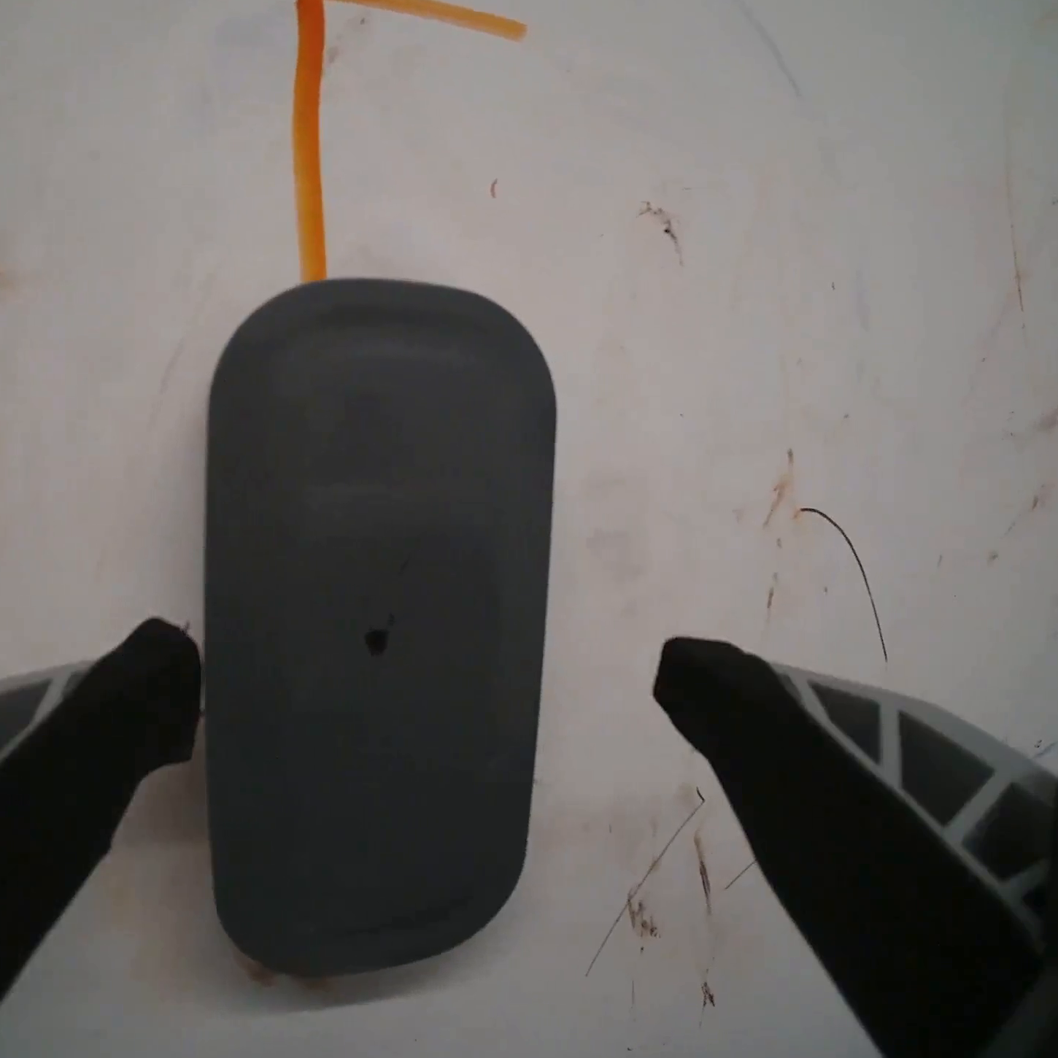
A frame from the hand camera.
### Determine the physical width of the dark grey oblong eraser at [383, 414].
About 5.8 cm

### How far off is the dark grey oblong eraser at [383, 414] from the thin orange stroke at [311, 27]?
About 7.4 cm

